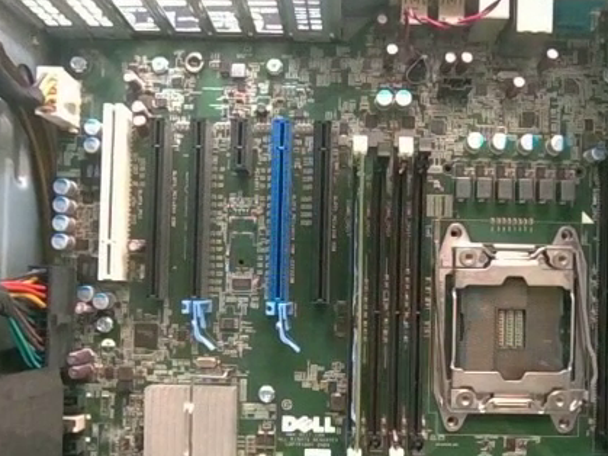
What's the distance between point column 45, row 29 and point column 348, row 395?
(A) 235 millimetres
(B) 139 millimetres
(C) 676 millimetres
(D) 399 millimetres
(A) 235 millimetres

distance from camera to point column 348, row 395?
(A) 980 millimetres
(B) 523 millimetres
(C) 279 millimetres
(C) 279 millimetres

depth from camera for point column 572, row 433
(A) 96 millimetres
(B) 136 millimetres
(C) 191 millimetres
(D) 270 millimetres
(D) 270 millimetres

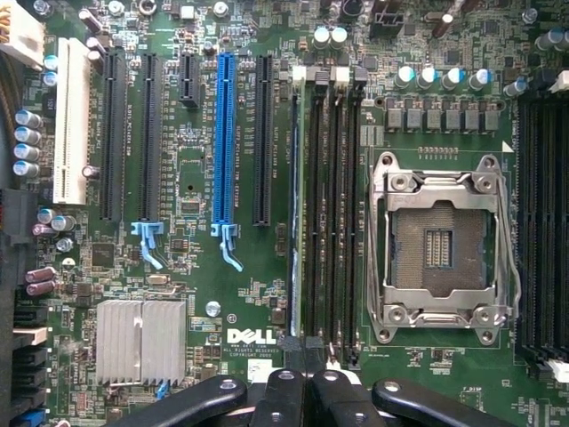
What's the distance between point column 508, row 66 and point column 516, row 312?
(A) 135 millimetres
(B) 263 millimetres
(A) 135 millimetres

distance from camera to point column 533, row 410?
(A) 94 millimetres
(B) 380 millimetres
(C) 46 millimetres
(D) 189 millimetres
(D) 189 millimetres

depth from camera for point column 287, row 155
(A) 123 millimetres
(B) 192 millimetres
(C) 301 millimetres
(B) 192 millimetres

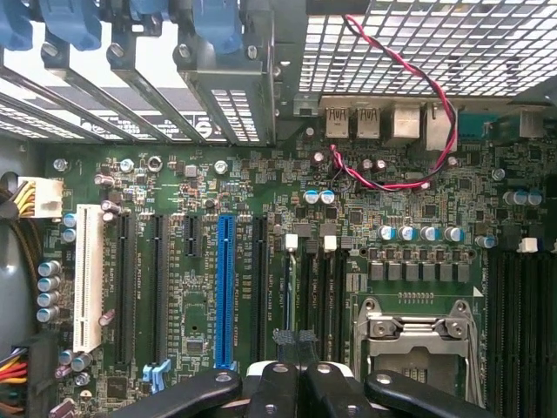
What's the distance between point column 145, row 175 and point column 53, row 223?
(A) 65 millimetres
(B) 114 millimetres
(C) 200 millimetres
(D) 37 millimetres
(A) 65 millimetres

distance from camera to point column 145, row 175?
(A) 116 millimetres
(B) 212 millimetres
(B) 212 millimetres

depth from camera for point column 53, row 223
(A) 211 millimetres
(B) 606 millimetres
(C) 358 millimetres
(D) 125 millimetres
(A) 211 millimetres

